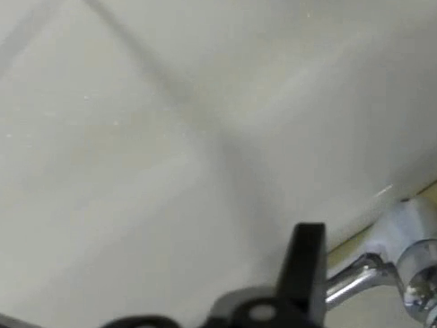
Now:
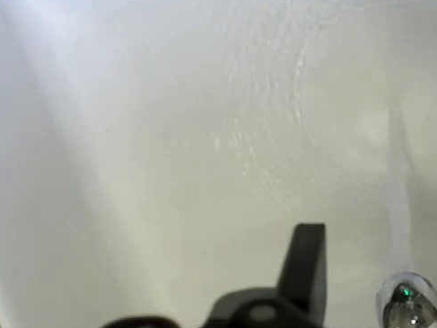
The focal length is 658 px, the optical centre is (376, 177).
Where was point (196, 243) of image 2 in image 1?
out of view
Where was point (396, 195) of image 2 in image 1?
[134, 85]
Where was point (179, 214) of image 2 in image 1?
out of view
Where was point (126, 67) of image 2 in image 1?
out of view
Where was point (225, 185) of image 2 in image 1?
out of view
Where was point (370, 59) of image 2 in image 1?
out of view
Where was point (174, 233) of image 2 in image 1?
out of view
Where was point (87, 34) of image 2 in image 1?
out of view
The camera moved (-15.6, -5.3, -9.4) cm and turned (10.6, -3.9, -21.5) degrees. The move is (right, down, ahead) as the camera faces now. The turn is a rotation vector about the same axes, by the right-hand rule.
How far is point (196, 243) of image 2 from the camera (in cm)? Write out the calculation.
Same point in image 1: out of view, so can't triangulate
Estimated depth ≈ 66.7 cm
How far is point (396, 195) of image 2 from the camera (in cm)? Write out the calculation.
Same point in image 1: (134, 85)
Lens distortion: small
With the camera's turn undone = (134, 85) rotated by (-10.6, 3.9, 21.5) degrees = (213, 134)
Shift in x = 213 - 396 = -183 px
Pixels from centre = 213 - 376 = -163 px
Depth = (focal length · move right - pixels from centre · move ahead) / shift = (658 · (-15.6) - (-163) · (-9.4)) / (-183) = (-10264.8 - 1532.2) / (-183) = -11797 / (-183) = 64.5 cm
